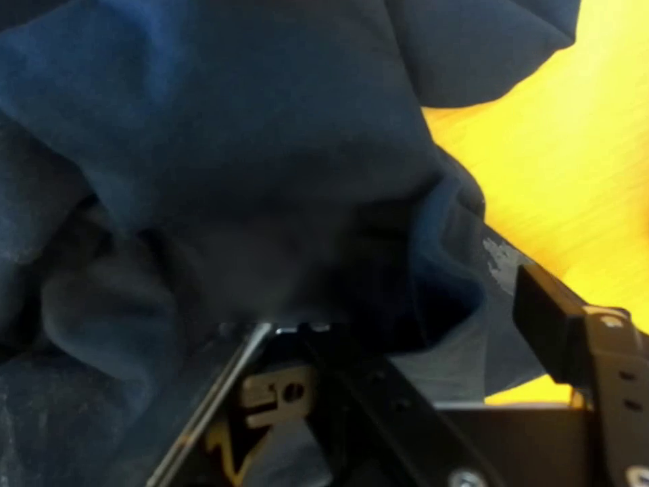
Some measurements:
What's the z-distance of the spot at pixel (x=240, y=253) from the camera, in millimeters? 174 millimeters
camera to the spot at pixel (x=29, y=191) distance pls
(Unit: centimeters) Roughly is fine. 14 centimeters
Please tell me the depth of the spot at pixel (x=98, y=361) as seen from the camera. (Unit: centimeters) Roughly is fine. 16 centimeters
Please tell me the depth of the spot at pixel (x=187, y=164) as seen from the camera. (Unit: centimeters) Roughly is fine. 15 centimeters
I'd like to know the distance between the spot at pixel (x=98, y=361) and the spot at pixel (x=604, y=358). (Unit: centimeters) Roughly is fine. 14 centimeters
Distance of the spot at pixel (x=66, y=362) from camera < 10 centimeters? no
